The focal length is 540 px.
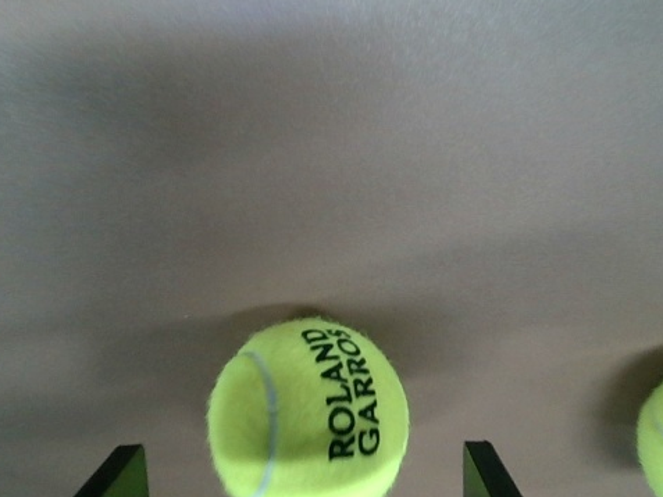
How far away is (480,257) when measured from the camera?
19.6cm

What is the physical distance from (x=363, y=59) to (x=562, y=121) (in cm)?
7.0

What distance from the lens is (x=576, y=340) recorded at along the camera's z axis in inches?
8.27

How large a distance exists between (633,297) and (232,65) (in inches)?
6.67

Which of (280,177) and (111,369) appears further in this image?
(111,369)

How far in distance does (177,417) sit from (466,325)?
12.2 cm

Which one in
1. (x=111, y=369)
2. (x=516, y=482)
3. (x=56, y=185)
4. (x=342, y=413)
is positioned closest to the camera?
(x=342, y=413)

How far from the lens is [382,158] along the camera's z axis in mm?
182

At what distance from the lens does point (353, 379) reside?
0.16m

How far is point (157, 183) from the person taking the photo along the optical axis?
18.3cm

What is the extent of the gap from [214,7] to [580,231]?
0.476ft

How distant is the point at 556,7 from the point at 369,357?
0.12 m

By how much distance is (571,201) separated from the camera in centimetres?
18.9

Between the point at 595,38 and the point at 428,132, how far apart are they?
0.196ft

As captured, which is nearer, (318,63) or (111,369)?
(318,63)

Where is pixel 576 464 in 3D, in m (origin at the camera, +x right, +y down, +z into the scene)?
(0.109, 0.096, 0.234)

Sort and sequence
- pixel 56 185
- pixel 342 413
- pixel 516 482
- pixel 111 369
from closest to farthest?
pixel 342 413 < pixel 56 185 < pixel 111 369 < pixel 516 482

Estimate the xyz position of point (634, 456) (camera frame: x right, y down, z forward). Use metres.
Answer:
(0.135, 0.092, 0.233)

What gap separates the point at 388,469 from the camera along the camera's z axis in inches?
6.31

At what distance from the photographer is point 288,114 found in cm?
17.6

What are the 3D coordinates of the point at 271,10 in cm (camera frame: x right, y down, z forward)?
(-1.8, -7.2, 16.4)

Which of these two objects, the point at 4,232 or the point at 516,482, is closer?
the point at 4,232

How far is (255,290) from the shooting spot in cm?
19.8
